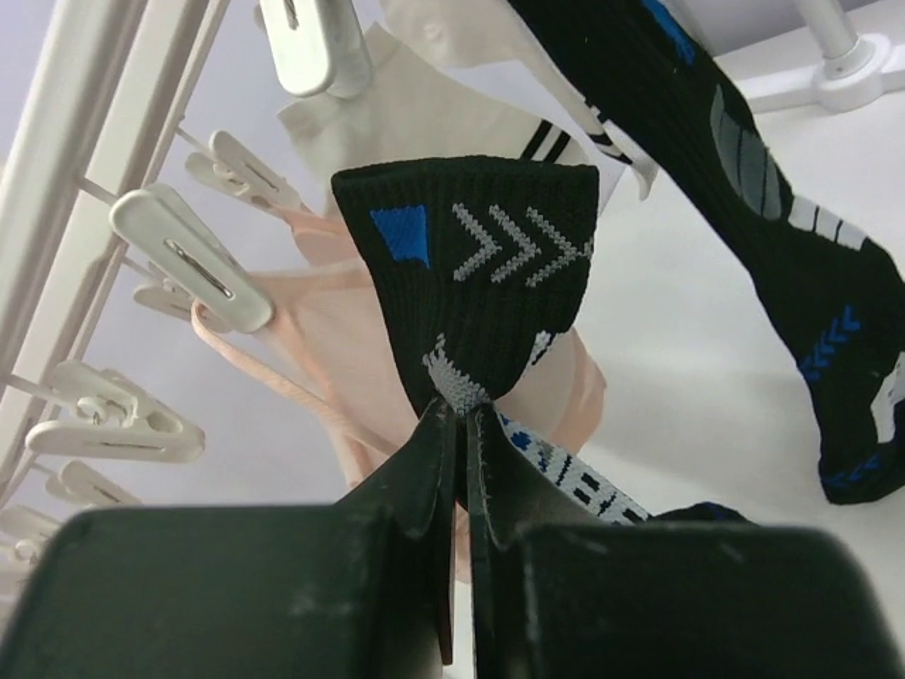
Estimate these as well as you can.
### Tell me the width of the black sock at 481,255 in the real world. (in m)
Looks like 0.052 metres.

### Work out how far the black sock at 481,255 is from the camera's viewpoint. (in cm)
I'd say 11.9 centimetres.

